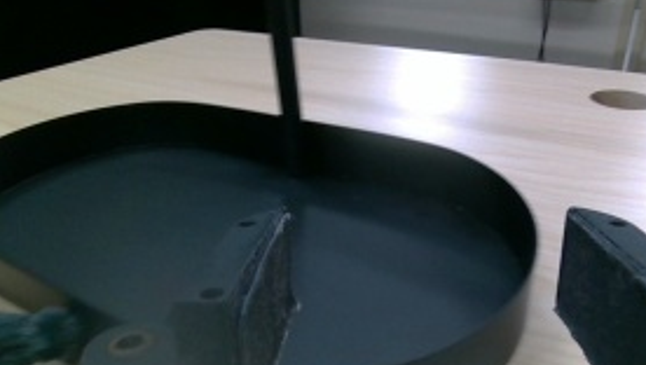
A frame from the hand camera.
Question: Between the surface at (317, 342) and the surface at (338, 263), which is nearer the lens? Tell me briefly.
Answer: The surface at (317, 342) is closer.

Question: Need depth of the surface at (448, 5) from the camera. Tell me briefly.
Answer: 150.2 cm, roughly.

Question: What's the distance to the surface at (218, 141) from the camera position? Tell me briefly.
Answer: 33.1 cm.

